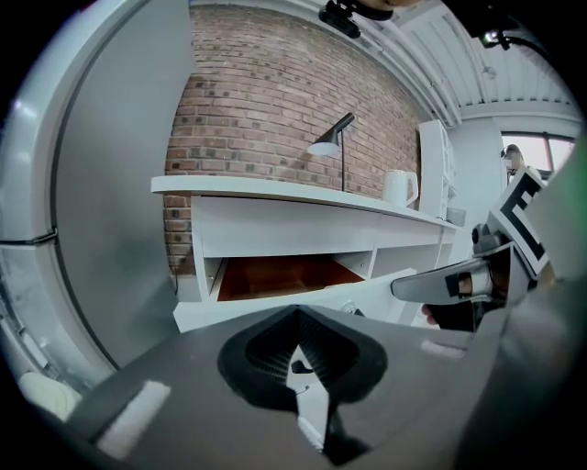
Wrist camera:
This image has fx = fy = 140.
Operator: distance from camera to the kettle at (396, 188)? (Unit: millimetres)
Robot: Roughly 610 millimetres.
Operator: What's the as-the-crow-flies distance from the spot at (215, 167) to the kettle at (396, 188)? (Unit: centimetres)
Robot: The distance is about 90.3 centimetres.
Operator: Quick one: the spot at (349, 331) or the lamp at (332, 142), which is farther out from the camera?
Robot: The lamp at (332, 142) is the more distant one.
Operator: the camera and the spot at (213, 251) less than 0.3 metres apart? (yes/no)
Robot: Yes.
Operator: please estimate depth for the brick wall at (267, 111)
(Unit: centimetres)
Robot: Maybe 57.2 centimetres.
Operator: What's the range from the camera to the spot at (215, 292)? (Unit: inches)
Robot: I'd estimate 7.0 inches.
